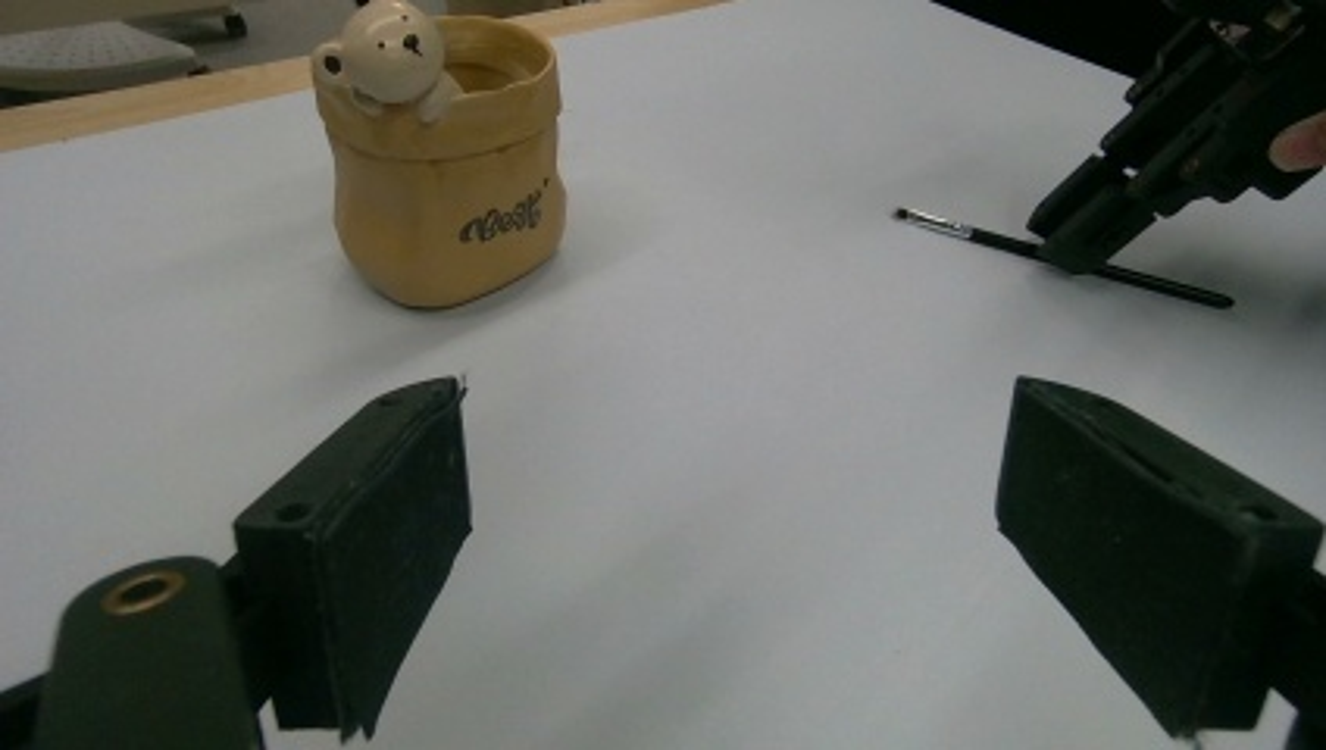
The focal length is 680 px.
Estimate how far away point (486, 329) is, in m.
0.25
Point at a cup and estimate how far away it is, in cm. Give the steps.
Location: (448, 173)
Edge pixels: (332, 157), (554, 149)
Apparent size = sqrt((554 - 332)**2 + (157 - 149)**2) = 222 px
Real size ~ 7.3 cm
Depth = focal length * real size / apparent size = 680 * 7.3 / 222 = 22.4 cm
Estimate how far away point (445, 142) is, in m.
0.21
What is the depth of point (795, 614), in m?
0.18
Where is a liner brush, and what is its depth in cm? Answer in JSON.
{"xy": [1002, 242], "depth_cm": 31.3}
